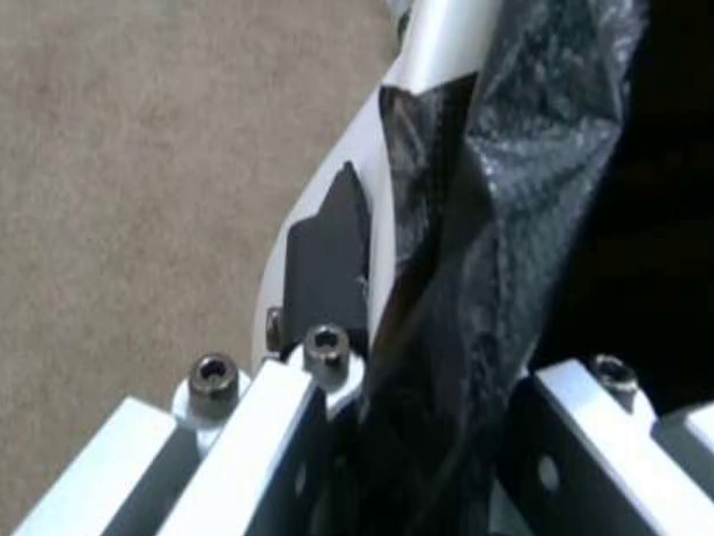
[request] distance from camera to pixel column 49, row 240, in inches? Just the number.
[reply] 20.0
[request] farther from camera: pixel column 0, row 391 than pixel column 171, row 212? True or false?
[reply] False.
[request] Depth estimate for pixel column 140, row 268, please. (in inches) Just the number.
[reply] 20.5
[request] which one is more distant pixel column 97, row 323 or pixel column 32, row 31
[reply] pixel column 32, row 31
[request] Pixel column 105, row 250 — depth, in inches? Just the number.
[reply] 20.5
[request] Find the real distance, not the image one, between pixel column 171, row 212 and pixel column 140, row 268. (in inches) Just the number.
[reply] 2.6
